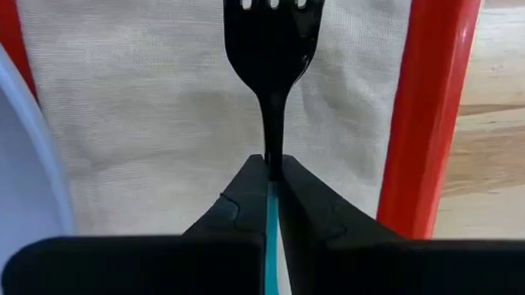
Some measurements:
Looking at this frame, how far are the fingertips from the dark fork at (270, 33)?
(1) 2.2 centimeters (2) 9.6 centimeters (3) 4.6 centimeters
3
